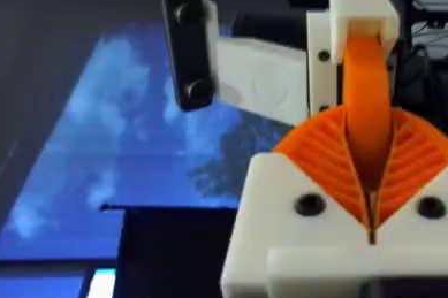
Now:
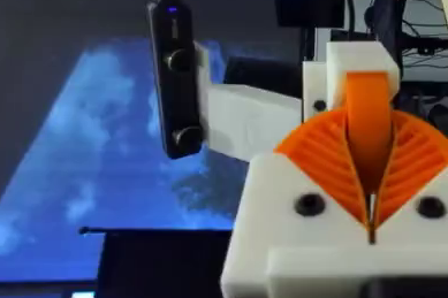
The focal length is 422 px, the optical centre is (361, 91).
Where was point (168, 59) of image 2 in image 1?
[177, 13]
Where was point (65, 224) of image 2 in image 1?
[85, 206]
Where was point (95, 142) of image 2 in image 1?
[113, 128]
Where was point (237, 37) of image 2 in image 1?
hidden
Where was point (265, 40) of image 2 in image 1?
hidden
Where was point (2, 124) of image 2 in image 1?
[24, 110]
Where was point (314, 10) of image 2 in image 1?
out of view
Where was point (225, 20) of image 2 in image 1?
[236, 5]
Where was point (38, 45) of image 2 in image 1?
[55, 33]
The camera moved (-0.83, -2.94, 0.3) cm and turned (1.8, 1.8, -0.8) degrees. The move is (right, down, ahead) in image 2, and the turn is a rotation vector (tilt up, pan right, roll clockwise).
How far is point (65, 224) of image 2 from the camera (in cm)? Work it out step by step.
In image 1: (85, 206)
Lens distortion: small
Corrected for the turn = (85, 206) rotated by (-1.8, -1.8, 0.8) degrees = (61, 219)
Disparity in y = 219 - 224 = -5 px, too small to triangulate
Estimated depth ≈ 201.1 cm
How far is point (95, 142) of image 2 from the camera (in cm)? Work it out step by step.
In image 1: (113, 128)
Lens distortion: small
Corrected for the turn = (113, 128) rotated by (-1.8, -1.8, 0.8) degrees = (93, 139)
Disparity in y = 139 - 142 = -3 px, too small to triangulate
Estimated depth ≈ 225.1 cm
